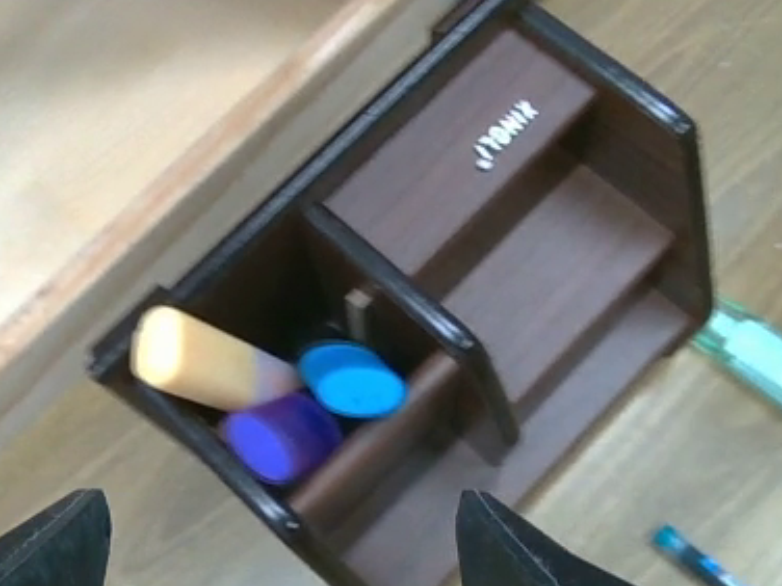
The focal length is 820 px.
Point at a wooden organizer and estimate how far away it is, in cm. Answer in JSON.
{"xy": [525, 271], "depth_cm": 29.8}
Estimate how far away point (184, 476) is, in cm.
38.4
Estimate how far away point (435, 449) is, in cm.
32.4
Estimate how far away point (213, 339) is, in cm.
24.1
